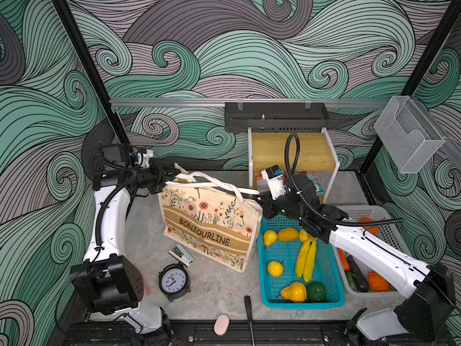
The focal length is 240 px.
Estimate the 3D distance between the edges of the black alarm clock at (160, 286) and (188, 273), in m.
0.108
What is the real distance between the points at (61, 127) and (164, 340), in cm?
72.3
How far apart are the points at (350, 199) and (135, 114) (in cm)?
105.8
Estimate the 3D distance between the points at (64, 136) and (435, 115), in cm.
124.4
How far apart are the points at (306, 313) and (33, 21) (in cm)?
119.4
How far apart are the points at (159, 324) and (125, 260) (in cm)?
29.6
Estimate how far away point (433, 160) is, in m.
0.831
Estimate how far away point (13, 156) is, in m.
0.585
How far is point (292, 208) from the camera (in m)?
0.626
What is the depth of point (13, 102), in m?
0.588
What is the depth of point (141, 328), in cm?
59.6
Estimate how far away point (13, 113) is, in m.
0.583
